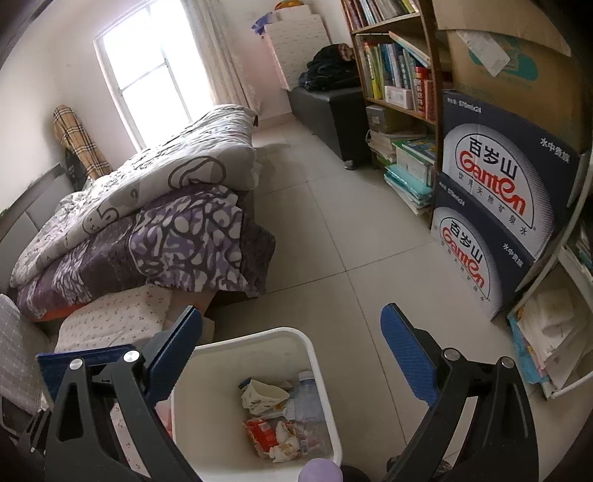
Depth-wise, the bookshelf @ column 400, row 74 exceeds the bed @ column 185, row 238 by 10.2 cm.
Weighing the black bench @ column 326, row 108 against the white bin @ column 259, row 336 for camera distance, the nearer is the white bin.
The direct distance between the white bin @ column 259, row 336 and the black bench @ column 326, row 108 works out to 95.8 cm.
